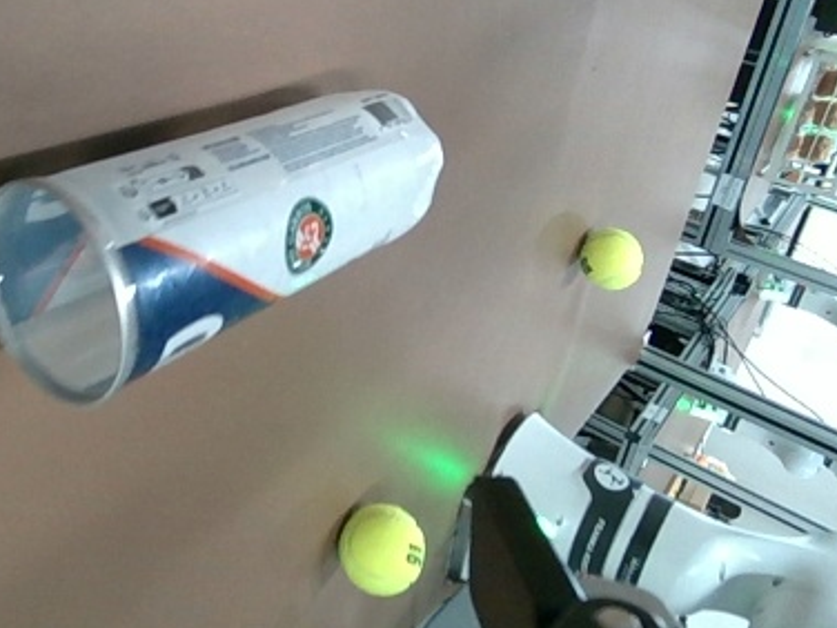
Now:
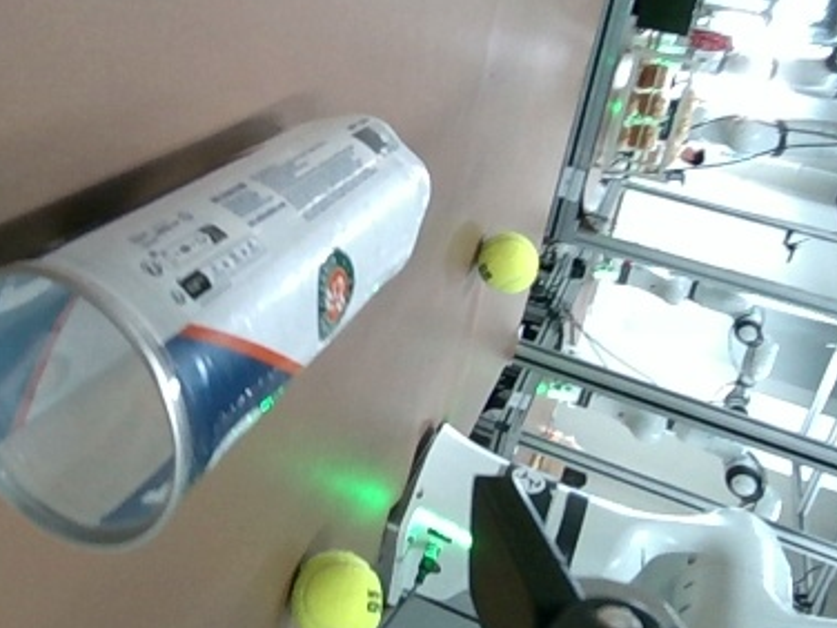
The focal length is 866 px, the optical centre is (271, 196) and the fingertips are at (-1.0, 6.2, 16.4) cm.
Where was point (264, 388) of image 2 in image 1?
[223, 303]
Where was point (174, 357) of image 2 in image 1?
[128, 259]
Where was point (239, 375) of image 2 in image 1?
[193, 285]
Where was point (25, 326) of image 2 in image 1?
[53, 236]
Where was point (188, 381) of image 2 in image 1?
[138, 280]
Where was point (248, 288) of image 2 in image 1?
[213, 217]
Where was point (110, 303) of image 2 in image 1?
[84, 213]
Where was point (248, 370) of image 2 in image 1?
[204, 283]
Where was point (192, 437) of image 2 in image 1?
[139, 325]
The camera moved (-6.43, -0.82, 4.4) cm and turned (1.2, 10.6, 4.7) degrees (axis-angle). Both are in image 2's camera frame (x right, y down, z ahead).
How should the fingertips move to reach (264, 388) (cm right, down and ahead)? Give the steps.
Same point in image 1: (223, 303)
Lens distortion: small
Corrected for the turn = (223, 303) rotated by (-1.2, -10.6, -4.7) degrees = (69, 335)
Shift in x = 69 - 264 = -195 px
Pixels from centre = 69 - 271 = -202 px
Depth = (focal length * move right - pixels from centre * move ahead) / shift = (866 * (-6.43) - (-202) * 4.4) / (-195) = (-5568.38 - (-888.8)) / (-195) = -4679.58 / (-195) = 24.0 cm
Right of the camera = (x - centre x) * depth / focal length = (264 - 271) * 24.0 / 866 = -0.2 cm
Down from the camera = (y - centre y) * depth / focal length = (388 - 196) * 24.0 / 866 = 5.3 cm
Offset = (right, down, depth) - fingertips = (-0.2, 5.3, 24.0) - (-1.0, 6.2, 16.4) = (0.8, -0.9, 7.6) cm
Would closing now pinch that exact spot? no
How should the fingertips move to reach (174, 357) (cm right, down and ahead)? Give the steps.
Same point in image 1: (128, 259)
Lens distortion: small
Corrected for the turn = (128, 259) rotated by (-1.2, -10.6, -4.7) degrees = (-37, 300)
Shift in x = -37 - 174 = -211 px
Pixels from centre = -37 - 271 = -308 px
Depth = (focal length * move right - pixels from centre * move ahead) / shift = (866 * (-6.43) - (-308) * 4.4) / (-211) = (-5568.38 - (-1355.2)) / (-211) = -4213.18 / (-211) = 20.0 cm
Right of the camera = (x - centre x) * depth / focal length = (174 - 271) * 20.0 / 866 = -2.2 cm
Down from the camera = (y - centre y) * depth / focal length = (357 - 196) * 20.0 / 866 = 3.7 cm
Offset = (right, down, depth) - fingertips = (-2.2, 3.7, 20.0) - (-1.0, 6.2, 16.4) = (-1.2, -2.5, 3.6) cm
Would closing now pinch that exact spot? no
